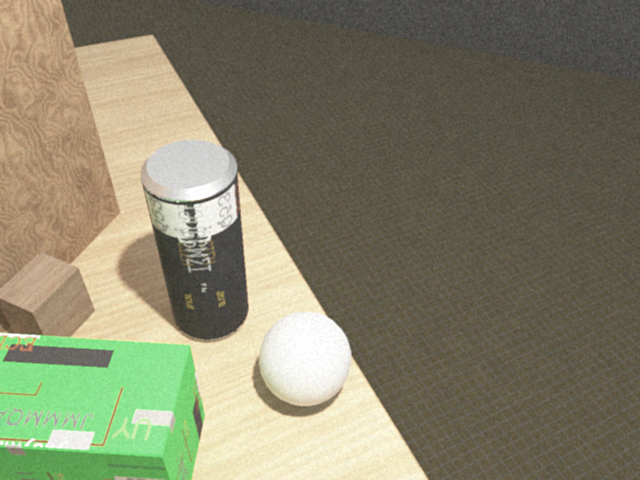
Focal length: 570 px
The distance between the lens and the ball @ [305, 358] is 0.327 m.
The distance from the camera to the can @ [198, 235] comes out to 0.321 m.
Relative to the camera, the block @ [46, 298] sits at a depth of 0.359 m.
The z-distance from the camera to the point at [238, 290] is 0.374 m.
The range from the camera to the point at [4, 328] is 0.394 m.
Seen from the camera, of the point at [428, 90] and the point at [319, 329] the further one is the point at [428, 90].
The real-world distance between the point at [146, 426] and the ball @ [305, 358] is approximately 0.095 m.
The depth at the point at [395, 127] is 2.224 m.
